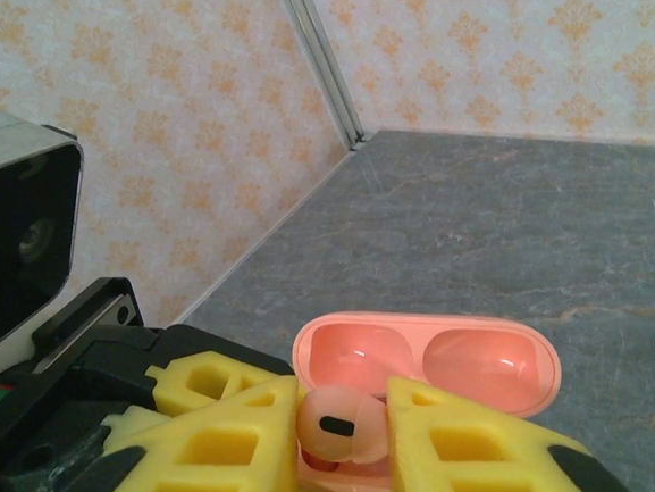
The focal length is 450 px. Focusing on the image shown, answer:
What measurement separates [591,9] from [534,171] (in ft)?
0.642

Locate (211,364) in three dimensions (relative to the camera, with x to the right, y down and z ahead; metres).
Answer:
(-0.031, 0.032, 0.121)

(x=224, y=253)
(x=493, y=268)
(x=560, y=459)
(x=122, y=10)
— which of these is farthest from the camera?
(x=224, y=253)

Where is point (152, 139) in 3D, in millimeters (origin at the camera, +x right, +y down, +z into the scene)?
(-255, -156, 651)

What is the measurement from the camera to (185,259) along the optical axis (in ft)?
2.396

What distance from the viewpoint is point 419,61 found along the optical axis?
27.00 inches

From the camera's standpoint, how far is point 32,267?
0.095 m

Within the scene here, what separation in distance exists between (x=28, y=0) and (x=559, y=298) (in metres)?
0.675

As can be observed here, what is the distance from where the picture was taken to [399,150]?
0.754 m

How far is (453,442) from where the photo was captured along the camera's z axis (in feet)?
0.235

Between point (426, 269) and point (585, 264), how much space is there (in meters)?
0.169

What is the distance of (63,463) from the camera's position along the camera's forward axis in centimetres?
9.2

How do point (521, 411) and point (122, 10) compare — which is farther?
point (122, 10)

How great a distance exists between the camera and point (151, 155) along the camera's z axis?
656 millimetres

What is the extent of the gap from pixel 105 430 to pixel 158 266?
64.0cm

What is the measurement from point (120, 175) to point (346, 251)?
337mm

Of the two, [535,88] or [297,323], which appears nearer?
[297,323]

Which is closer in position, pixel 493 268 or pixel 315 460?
pixel 315 460

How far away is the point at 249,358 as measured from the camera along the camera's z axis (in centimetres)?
12.8

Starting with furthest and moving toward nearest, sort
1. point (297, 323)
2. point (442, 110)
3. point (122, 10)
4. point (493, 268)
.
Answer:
point (442, 110)
point (122, 10)
point (297, 323)
point (493, 268)

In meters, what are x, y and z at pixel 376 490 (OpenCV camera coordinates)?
(0.010, 0.050, 0.092)

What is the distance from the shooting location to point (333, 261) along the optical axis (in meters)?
0.609

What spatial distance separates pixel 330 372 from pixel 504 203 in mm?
502
